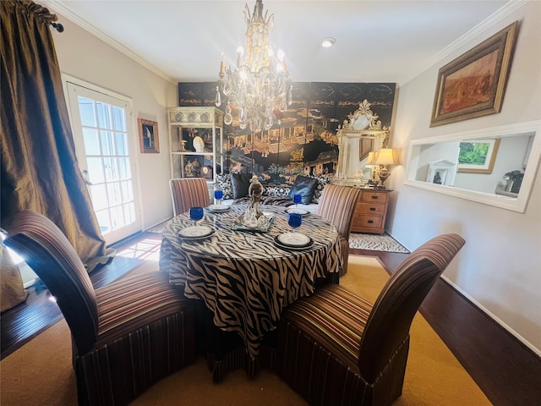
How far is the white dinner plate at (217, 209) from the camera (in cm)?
204.1
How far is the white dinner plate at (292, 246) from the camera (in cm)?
128.1
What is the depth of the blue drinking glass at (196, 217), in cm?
164.2
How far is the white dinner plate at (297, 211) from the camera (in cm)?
204.7
